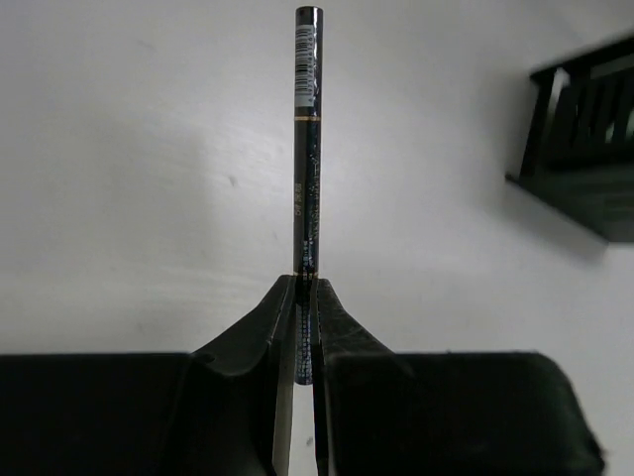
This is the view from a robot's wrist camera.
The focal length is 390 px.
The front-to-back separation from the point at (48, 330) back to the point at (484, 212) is 138 mm.
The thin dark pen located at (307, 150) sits 134 mm from the camera.
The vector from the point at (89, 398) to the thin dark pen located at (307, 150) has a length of 112 mm.
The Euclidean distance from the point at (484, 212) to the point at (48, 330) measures 308 mm.
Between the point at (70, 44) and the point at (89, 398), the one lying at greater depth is the point at (70, 44).
